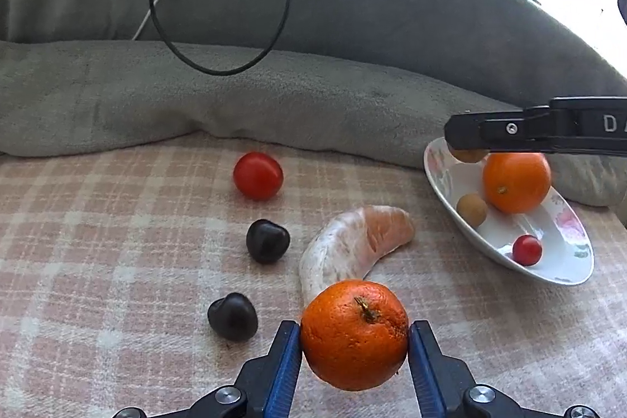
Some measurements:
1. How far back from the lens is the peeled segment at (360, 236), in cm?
It's 20.0cm away.
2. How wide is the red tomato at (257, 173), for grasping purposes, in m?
My estimate is 0.033m.
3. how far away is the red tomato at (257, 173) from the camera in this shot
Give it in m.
The red tomato at (257, 173) sits about 0.207m away.
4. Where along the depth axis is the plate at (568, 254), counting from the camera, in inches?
It's 10.3in away.
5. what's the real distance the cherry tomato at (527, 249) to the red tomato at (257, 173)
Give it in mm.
I'd say 204mm.
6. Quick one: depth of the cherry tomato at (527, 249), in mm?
Maybe 243mm.
